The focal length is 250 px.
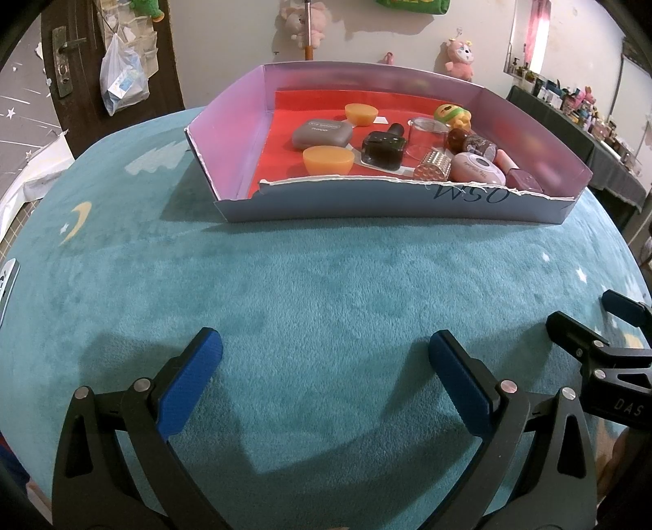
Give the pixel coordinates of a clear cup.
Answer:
(426, 136)

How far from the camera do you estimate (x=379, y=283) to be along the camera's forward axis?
0.422ft

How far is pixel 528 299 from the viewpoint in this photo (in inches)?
4.72

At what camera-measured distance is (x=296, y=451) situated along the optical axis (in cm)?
8.0

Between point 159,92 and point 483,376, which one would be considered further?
point 159,92

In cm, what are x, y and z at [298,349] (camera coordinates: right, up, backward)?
(-1.2, -4.0, -10.8)

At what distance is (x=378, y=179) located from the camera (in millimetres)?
116

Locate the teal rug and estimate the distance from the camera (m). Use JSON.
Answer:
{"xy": [326, 285], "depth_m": 0.128}

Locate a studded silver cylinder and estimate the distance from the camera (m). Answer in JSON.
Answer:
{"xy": [434, 170], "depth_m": 0.157}

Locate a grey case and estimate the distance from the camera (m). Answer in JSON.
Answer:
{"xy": [322, 134], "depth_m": 0.196}

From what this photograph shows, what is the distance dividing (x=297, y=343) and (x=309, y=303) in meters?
0.021

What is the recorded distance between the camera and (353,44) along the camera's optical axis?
83.6cm

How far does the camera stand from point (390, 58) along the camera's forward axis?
2.806 feet

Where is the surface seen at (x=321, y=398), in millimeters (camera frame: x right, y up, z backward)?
(-1, -58, -94)

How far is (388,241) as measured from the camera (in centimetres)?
14.6

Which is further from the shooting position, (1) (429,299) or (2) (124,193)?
(2) (124,193)

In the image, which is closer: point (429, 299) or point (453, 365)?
point (453, 365)

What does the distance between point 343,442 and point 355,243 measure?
10.5cm

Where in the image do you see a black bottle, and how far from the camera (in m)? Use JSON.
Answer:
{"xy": [384, 148], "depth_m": 0.180}

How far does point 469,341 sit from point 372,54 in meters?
1.276

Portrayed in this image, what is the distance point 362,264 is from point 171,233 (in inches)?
5.06

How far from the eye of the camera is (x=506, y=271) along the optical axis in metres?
0.133
